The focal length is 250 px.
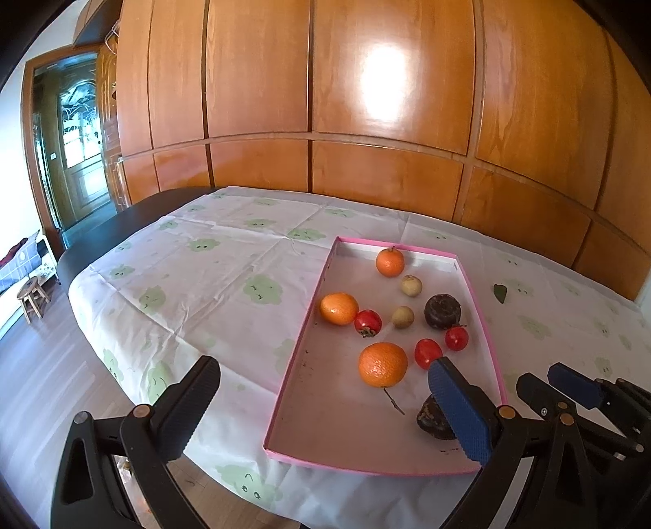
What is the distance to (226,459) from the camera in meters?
0.155

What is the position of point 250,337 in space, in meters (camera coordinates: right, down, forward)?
(-0.077, 0.057, 0.253)

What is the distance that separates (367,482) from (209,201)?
688mm

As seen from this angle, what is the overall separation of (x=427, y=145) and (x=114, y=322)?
66.8 centimetres

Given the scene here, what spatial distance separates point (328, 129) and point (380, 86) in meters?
0.169

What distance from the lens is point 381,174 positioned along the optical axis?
54.4 centimetres

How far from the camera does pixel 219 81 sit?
0.524 metres

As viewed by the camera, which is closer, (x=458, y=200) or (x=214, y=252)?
(x=214, y=252)

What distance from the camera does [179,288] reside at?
318 millimetres

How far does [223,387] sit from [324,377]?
0.308 ft

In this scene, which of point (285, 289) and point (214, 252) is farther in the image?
point (214, 252)

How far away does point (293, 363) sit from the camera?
0.647 feet

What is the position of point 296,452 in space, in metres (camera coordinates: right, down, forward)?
(-0.020, 0.128, 0.158)

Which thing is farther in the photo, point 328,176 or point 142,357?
point 328,176

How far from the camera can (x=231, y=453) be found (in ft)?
0.520

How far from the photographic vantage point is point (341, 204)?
1.815 ft

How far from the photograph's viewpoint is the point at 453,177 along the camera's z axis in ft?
1.565
